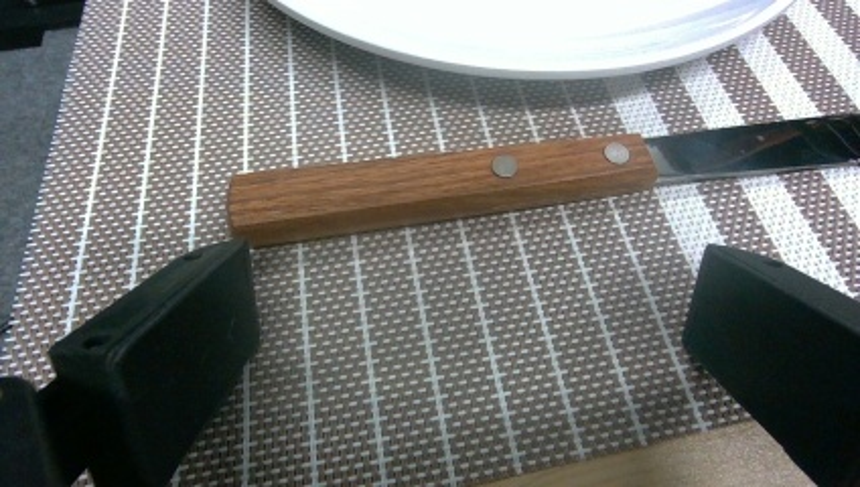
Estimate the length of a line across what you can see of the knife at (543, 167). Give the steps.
Physical span: about 1.5 cm
Opposite edges: (540, 144), (548, 206)
Span in pixels = sqrt((548 - 540)^2 + (206 - 144)^2) = 63 px
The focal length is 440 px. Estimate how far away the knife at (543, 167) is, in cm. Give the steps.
Distance = focal length * physical span / span in pixels = 440 * 1.5 / 63 = 10.5 cm
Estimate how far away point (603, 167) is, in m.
0.102
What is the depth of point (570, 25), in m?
0.135
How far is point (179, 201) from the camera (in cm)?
10.9
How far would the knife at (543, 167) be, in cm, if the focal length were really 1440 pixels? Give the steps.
Distance = focal length * physical span / span in pixels = 1440 * 1.5 / 63 = 34.3 cm
